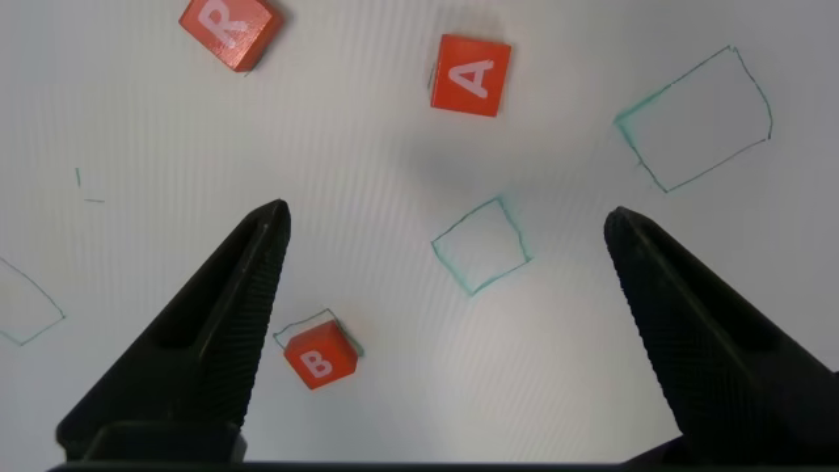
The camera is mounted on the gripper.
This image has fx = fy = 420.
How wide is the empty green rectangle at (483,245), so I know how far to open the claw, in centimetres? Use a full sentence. The width of the empty green rectangle at (483,245) is 4.3 centimetres.
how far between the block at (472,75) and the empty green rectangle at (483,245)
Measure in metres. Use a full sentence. As the crow flies, the block at (472,75) to the empty green rectangle at (483,245) is 0.087 metres.
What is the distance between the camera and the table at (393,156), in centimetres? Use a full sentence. The table at (393,156) lies at roughly 20.7 centimetres from the camera.
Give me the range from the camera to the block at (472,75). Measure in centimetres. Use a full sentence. Looking through the camera, the block at (472,75) is about 17.7 centimetres away.
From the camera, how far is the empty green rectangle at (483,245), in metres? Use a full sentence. Seen from the camera, the empty green rectangle at (483,245) lies at a depth of 0.224 metres.
